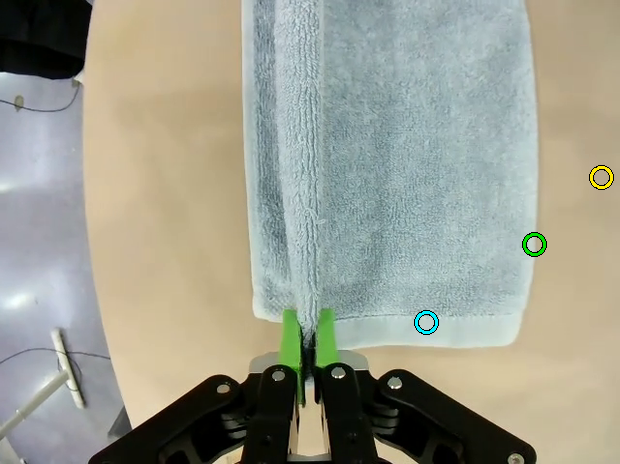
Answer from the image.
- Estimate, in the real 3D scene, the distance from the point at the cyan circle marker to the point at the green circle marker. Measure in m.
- 0.079 m.
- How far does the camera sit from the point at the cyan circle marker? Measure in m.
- 0.193 m.
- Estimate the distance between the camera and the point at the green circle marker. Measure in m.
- 0.175 m.
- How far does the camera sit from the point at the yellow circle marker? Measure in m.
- 0.158 m.
